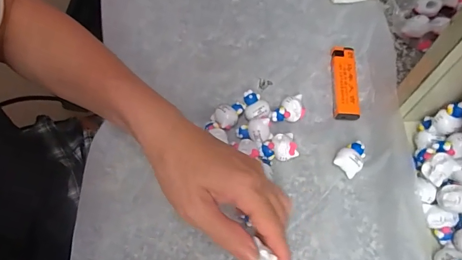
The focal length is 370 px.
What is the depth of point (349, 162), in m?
0.343
